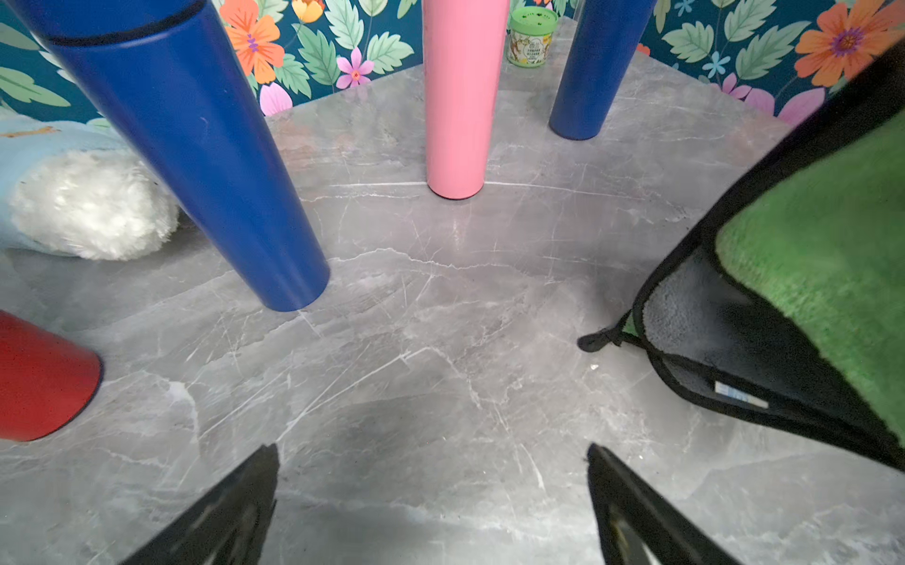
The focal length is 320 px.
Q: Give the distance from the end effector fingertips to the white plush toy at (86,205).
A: 250mm
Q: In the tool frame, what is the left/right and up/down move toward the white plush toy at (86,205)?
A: left: 211mm, up: 42mm
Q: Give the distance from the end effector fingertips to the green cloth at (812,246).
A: 168mm
